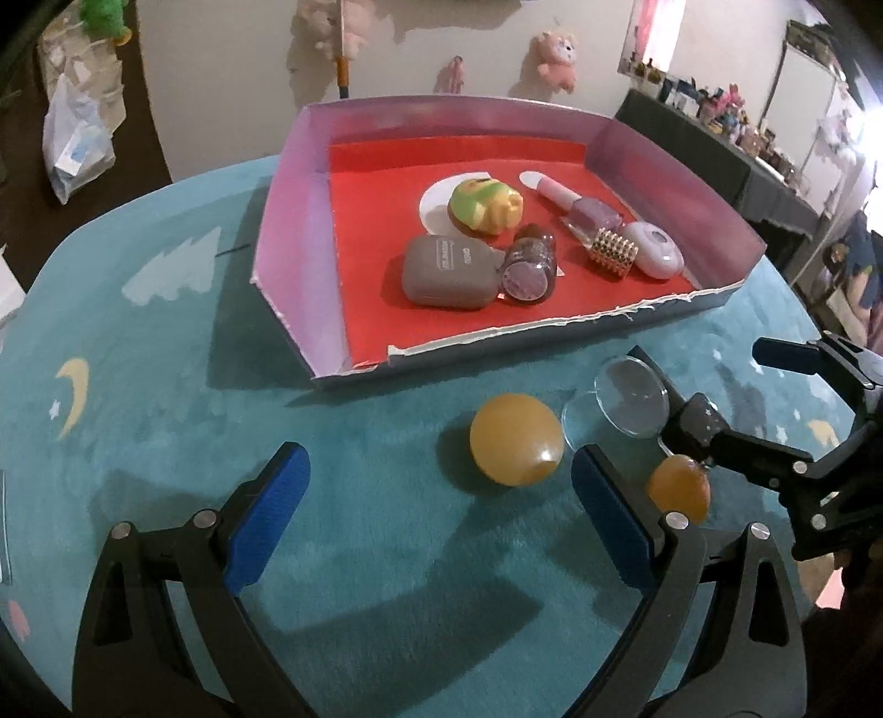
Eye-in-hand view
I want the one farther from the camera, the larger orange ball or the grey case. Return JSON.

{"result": "grey case"}

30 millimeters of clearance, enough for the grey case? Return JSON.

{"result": false}

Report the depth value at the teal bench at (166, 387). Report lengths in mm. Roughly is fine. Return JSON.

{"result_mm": 138}

